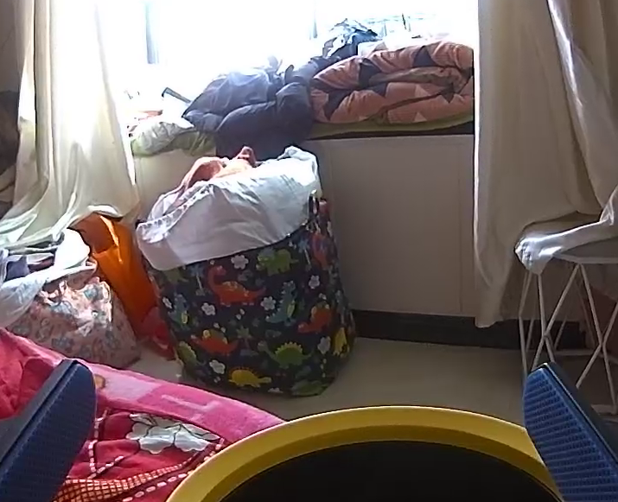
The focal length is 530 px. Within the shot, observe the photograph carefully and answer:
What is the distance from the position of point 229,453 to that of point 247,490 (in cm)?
2.9

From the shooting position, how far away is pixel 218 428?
430 mm

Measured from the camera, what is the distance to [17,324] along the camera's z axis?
4.333 ft

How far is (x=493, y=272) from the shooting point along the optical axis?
49.84 inches

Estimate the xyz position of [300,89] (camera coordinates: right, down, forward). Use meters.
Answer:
(-0.026, -0.484, 1.543)

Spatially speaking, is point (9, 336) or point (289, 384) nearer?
point (9, 336)

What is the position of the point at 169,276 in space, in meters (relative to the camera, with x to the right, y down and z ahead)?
(-0.361, 0.069, 1.350)

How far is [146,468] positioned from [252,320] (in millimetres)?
942

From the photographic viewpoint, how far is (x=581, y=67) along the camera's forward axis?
38.90 inches

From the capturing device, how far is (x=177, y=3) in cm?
246.6

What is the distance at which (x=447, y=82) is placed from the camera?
4.542 feet

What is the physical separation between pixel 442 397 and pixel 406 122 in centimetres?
76.0

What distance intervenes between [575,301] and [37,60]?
1950mm

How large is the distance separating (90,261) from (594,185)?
146.7 centimetres

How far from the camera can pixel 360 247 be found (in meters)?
1.59

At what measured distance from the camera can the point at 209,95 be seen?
1.80m

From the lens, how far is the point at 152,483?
0.34m

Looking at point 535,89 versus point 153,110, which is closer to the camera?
point 535,89

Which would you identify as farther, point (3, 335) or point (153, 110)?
point (153, 110)

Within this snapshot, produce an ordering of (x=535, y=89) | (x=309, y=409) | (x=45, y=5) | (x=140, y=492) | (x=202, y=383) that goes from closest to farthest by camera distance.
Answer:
(x=140, y=492) < (x=535, y=89) < (x=309, y=409) < (x=202, y=383) < (x=45, y=5)

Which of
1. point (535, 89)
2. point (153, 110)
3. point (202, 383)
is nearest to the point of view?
point (535, 89)

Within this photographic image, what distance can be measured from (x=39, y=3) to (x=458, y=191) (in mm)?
1622

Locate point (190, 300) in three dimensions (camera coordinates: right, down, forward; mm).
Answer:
(-303, 128, 1338)
